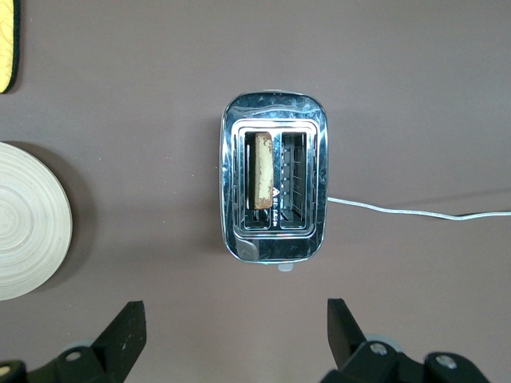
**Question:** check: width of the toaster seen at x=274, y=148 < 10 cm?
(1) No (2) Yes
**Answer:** 1

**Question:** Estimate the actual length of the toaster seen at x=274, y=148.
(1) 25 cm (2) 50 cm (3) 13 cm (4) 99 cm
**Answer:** 1

